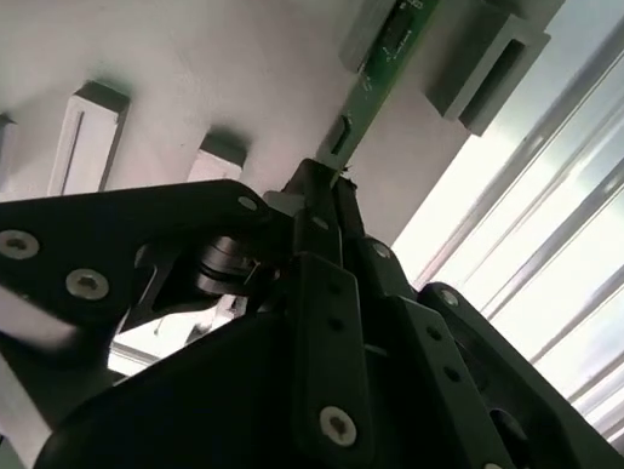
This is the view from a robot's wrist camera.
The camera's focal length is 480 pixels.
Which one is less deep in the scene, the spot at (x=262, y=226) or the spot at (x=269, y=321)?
the spot at (x=269, y=321)
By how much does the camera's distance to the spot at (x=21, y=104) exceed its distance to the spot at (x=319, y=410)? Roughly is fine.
about 4 in
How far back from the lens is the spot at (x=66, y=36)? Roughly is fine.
about 6 in
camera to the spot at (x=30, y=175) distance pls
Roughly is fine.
about 7 in
